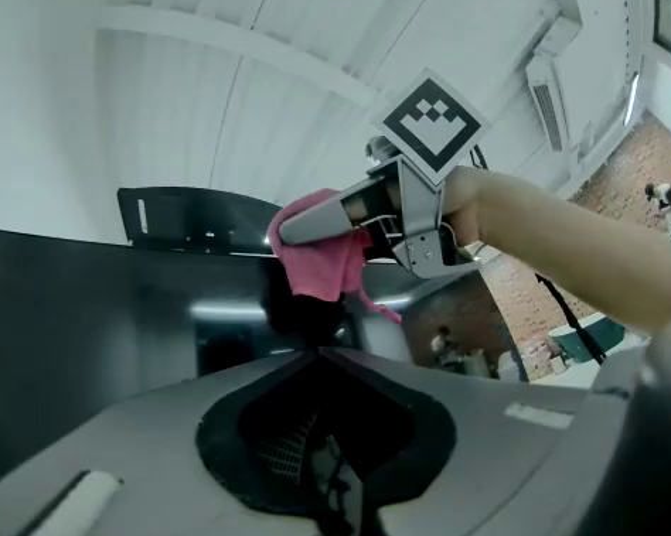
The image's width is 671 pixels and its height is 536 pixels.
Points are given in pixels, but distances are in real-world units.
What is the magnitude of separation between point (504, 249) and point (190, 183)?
174.5cm

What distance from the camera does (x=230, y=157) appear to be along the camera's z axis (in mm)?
1213

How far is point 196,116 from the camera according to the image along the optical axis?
2.925 ft

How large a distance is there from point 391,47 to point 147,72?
1.376m

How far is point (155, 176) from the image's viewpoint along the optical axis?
1.107 metres

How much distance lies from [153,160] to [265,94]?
2.899 ft

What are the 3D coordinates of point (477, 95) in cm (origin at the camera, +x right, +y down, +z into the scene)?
(119.4, -131.2, 122.7)

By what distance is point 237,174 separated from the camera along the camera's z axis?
4.427ft

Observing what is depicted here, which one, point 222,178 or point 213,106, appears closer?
point 213,106

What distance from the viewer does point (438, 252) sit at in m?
0.167

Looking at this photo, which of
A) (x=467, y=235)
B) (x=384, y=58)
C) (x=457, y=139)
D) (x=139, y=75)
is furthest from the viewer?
(x=384, y=58)

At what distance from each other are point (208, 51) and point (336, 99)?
0.786 m

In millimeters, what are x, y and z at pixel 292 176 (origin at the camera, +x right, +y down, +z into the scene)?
(-325, -705, 1513)

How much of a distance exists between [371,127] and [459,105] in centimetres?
150.9

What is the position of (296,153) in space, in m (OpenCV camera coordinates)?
(-0.265, -0.810, 1.352)

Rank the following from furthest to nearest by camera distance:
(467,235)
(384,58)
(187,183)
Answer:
(187,183) > (384,58) > (467,235)

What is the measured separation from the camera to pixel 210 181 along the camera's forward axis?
1323 mm

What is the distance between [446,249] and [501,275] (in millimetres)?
5011

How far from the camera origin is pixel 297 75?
0.886 m

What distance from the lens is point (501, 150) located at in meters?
1.882

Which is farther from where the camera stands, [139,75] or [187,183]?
[187,183]

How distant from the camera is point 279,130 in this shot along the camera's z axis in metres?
1.157

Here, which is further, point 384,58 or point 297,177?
point 297,177
